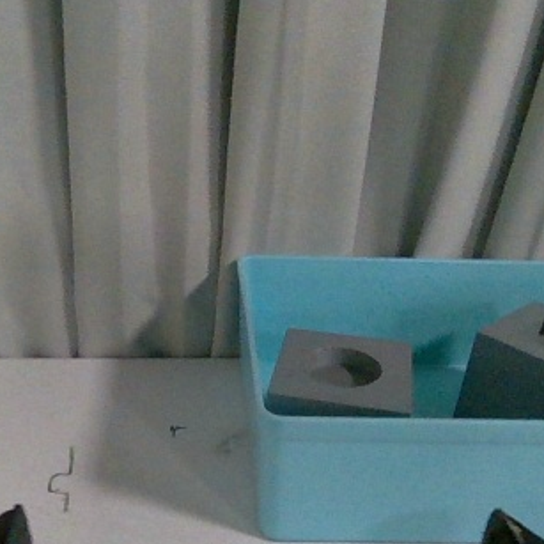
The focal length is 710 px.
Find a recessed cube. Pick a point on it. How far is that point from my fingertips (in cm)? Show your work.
Where the fingertips would meet: at (236, 517), depth ≈ 10.2 cm
Recessed cube: at (326, 374), depth ≈ 48.8 cm
Ahead = object depth - fingertip depth = 48.8 - 10.2 = 38.6 cm
Right of the fingertips ≈ 9.6 cm
Down from the fingertips ≈ -1.7 cm
Distance = √(ahead² + right² + down²) = √(38.6² + 9.6² + (-1.7)²) = 39.8 cm
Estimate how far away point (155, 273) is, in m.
0.60
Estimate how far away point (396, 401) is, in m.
0.44
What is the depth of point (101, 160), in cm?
53.0
